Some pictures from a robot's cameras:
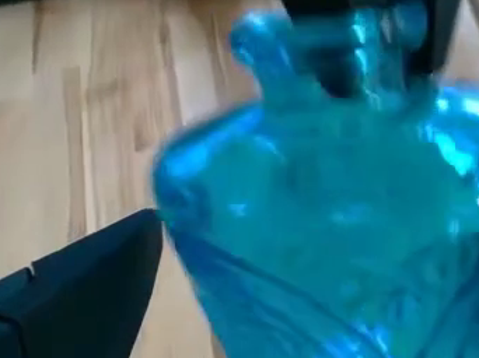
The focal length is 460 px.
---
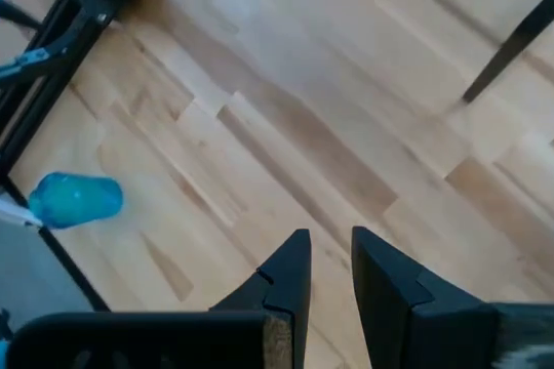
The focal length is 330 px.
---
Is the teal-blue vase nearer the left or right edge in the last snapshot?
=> left
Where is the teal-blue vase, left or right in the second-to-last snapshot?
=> right
